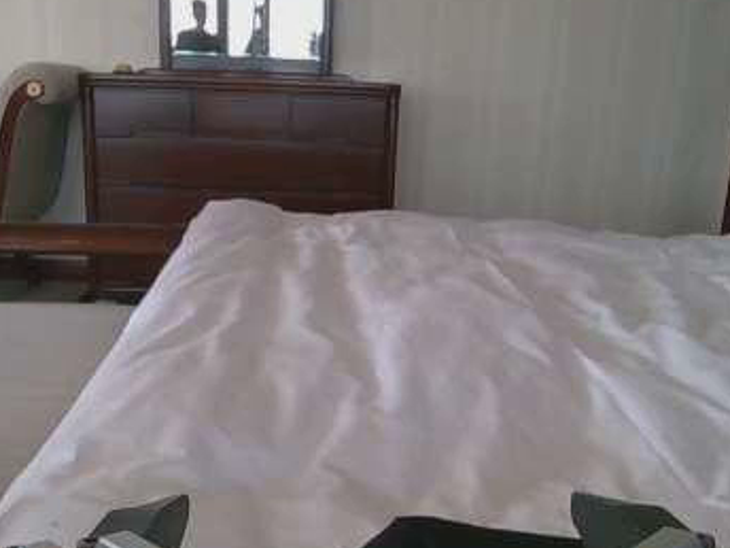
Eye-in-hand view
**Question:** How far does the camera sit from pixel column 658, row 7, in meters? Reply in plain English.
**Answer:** Depth: 3.59 meters.

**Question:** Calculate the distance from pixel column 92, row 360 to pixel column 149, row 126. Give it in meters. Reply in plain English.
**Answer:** They're about 1.89 meters apart.

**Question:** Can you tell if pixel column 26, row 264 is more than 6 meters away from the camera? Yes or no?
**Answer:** No.

